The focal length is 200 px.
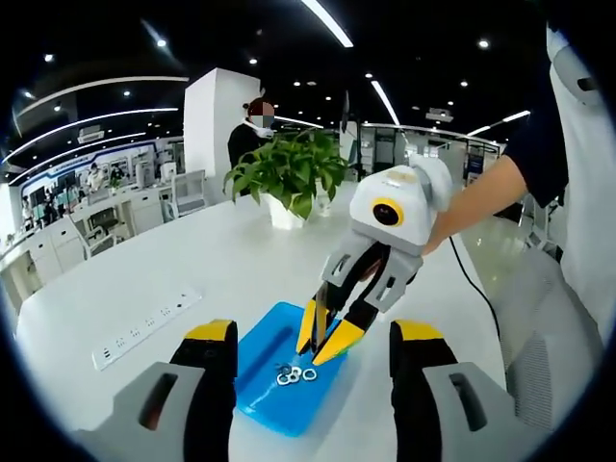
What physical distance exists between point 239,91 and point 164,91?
1.85 meters

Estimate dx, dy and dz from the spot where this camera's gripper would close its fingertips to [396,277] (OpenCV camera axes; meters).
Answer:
(0.070, -0.019, 0.048)

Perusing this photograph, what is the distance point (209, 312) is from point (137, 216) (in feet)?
7.71

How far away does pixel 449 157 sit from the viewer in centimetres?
452.3

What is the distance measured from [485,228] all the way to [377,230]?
14.550ft

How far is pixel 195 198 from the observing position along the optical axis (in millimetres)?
2213

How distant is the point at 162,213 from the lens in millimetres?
2030

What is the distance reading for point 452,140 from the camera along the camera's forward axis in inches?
171.69

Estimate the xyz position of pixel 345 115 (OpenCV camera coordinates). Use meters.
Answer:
(0.306, -1.087, 1.654)

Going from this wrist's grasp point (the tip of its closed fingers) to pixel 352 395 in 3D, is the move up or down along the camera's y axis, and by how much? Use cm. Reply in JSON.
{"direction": "down", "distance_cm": 14.3}

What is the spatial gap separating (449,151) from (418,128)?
112.9 cm

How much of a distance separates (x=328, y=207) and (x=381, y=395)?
69.2 cm

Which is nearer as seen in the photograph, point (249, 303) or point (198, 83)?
point (249, 303)

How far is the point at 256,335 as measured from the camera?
23.9 centimetres

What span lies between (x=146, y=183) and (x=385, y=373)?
346.5 centimetres

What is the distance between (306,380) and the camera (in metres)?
0.21

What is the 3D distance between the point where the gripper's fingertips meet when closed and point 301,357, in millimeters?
176

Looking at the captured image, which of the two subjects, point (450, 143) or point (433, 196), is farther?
point (450, 143)

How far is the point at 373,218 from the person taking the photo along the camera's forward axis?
0.16 meters

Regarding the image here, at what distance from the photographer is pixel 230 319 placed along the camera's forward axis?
31.2 cm

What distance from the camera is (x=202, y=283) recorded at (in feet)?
1.31

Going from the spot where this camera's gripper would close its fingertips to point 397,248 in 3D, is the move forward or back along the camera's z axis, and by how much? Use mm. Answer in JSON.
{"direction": "forward", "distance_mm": 59}

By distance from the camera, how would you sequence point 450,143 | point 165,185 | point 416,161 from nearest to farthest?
point 416,161 < point 165,185 < point 450,143

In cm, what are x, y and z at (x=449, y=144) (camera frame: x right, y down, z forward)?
(390.8, -246.9, 441.6)

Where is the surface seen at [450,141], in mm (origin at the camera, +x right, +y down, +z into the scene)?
(3970, -2602, 4402)

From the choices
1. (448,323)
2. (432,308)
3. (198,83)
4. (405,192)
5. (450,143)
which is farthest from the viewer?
(450,143)

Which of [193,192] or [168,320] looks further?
[193,192]
